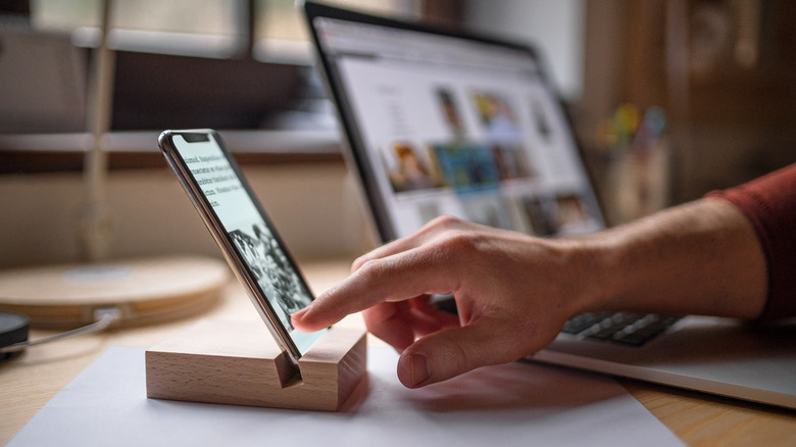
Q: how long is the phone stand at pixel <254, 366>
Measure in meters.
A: Somewhere around 0.110 m.
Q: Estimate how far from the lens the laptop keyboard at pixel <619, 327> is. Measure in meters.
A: The laptop keyboard at pixel <619, 327> sits about 0.514 m away.
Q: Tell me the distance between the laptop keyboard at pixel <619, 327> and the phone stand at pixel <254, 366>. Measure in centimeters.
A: Straight line: 23.1 cm.
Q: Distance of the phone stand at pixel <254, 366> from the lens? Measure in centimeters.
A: Roughly 41.4 cm from the viewpoint.
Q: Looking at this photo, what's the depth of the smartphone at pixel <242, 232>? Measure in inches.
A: Around 17.2 in.
